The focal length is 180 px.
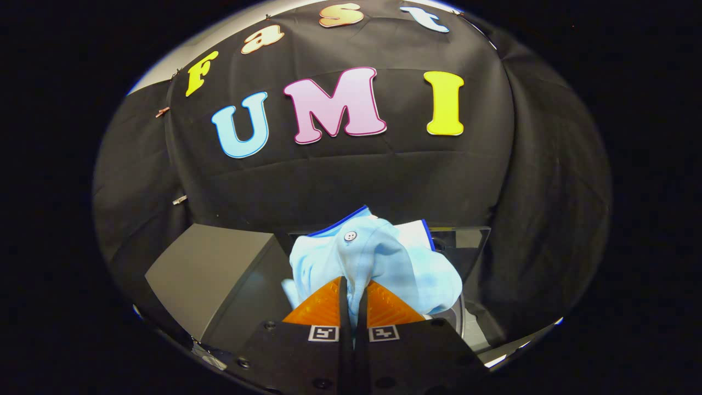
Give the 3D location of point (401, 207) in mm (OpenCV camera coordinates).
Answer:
(211, 11, 794)

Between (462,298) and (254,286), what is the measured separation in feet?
1.473

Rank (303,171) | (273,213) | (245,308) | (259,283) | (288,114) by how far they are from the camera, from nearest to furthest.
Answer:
(245,308), (259,283), (288,114), (303,171), (273,213)

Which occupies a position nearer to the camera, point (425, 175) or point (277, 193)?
point (425, 175)

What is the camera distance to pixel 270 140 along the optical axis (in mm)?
661

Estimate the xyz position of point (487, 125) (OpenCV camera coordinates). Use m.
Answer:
(0.554, -0.381, 0.523)

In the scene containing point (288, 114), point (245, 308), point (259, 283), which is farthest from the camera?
point (288, 114)

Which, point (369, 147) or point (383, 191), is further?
point (383, 191)

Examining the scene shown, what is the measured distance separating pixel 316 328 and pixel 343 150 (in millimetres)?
690

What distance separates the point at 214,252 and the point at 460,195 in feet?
2.996

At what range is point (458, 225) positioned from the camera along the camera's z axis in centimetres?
81.0

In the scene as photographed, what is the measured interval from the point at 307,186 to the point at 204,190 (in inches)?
26.87

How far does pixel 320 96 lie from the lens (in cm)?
55.5

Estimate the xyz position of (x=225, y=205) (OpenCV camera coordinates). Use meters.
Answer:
(-0.751, 0.003, 0.849)

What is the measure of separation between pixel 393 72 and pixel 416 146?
14.03 inches

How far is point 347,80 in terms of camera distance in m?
0.507

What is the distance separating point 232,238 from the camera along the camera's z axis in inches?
12.95

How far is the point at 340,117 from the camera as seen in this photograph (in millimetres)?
601

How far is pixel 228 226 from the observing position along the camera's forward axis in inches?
37.49

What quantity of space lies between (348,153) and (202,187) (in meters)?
0.897

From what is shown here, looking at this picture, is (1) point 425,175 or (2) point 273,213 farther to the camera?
(2) point 273,213

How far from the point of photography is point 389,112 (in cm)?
57.3

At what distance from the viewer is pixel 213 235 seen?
34.3cm
